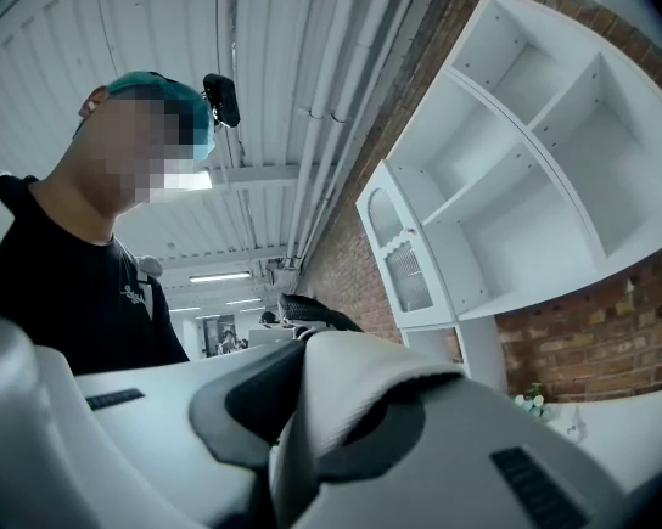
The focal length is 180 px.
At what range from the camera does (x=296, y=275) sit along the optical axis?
379.6 centimetres

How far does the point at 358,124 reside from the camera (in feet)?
3.612

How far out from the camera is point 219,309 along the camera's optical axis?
3.460 m

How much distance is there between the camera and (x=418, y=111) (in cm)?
48.0

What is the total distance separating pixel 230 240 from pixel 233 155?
1727 millimetres

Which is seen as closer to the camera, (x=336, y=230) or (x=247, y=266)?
(x=336, y=230)

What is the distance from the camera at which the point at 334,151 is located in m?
1.279

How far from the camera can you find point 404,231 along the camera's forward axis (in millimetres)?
650

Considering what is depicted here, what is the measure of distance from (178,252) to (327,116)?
3361 millimetres

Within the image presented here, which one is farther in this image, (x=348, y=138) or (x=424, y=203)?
(x=348, y=138)

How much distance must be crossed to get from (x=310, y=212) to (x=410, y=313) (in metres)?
1.640

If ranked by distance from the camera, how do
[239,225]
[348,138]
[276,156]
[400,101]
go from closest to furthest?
[400,101], [348,138], [276,156], [239,225]

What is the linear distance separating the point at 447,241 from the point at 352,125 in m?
1.096

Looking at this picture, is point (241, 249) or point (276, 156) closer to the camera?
point (276, 156)

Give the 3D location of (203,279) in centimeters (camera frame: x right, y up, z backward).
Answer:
(-231.8, -29.9, -292.9)

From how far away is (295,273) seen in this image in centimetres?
375.4

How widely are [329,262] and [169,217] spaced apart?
91.03 inches

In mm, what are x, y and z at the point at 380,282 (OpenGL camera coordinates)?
(391, -146, -1447)

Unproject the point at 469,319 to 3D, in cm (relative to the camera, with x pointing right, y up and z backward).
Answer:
(40.0, -16.2, -46.5)

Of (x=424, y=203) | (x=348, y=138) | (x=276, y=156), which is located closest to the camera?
(x=424, y=203)

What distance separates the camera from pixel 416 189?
674mm

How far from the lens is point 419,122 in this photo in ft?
1.700

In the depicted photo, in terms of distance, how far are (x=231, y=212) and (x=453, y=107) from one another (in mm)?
2530
